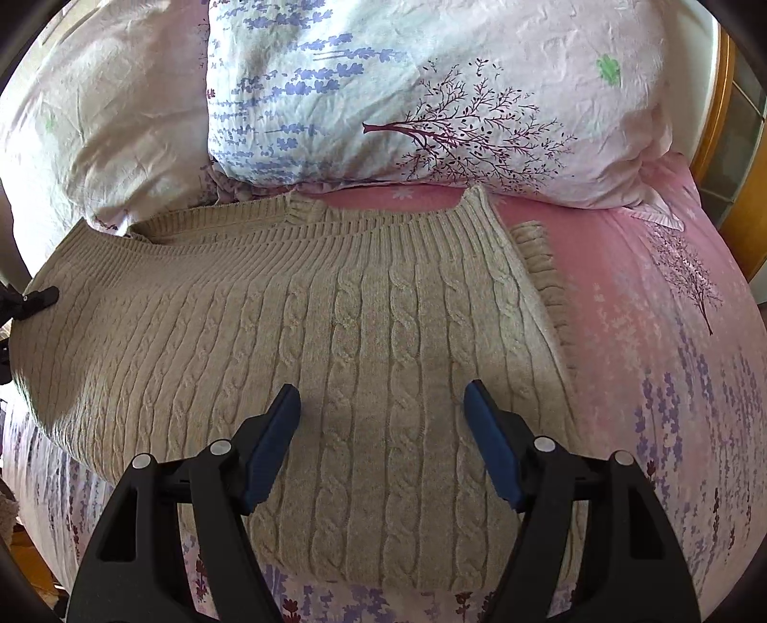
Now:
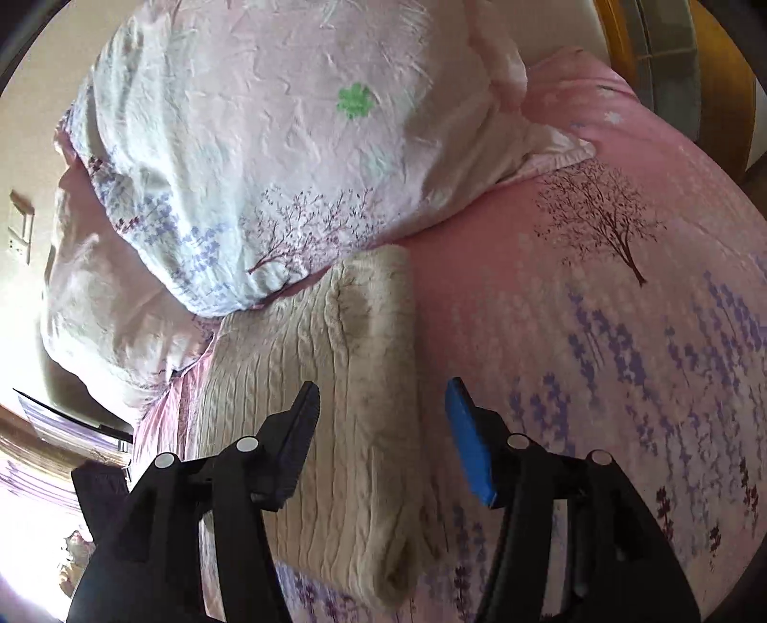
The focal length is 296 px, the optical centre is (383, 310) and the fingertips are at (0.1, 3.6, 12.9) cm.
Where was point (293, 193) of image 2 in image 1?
[510, 84]
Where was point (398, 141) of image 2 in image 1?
[616, 122]
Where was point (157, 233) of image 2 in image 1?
[275, 20]
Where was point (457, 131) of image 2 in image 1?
[634, 148]
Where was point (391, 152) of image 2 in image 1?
[608, 125]
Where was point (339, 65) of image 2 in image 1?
[613, 40]
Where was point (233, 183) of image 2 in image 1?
[456, 26]
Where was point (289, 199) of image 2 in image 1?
[502, 85]
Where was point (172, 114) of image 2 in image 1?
out of view
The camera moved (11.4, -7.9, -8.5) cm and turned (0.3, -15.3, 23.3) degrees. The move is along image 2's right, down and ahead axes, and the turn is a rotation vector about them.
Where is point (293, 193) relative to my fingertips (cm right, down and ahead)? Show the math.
Same point in image 1: (510, 84)
Lens distortion: too large to triangulate
Depth ~ 19.7 cm
Right of the camera ~ -6.6 cm
Down from the camera ~ -8.6 cm
From the fingertips = (right, down, depth) - fingertips = (-6.6, -8.6, 19.7) - (0.1, 3.6, 12.9) = (-6.7, -12.2, 6.8) cm
Is that point where the fingertips would close? no
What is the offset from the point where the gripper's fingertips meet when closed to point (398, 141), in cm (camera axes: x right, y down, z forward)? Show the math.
Same point in image 1: (616, 122)
Lens distortion: too large to triangulate
Depth ~ 17.1 cm
Right of the camera ~ 1.0 cm
Down from the camera ~ -11.1 cm
From the fingertips = (right, down, depth) - fingertips = (1.0, -11.1, 17.1) - (0.1, 3.6, 12.9) = (0.9, -14.7, 4.2) cm
Is that point where the fingertips would close? no
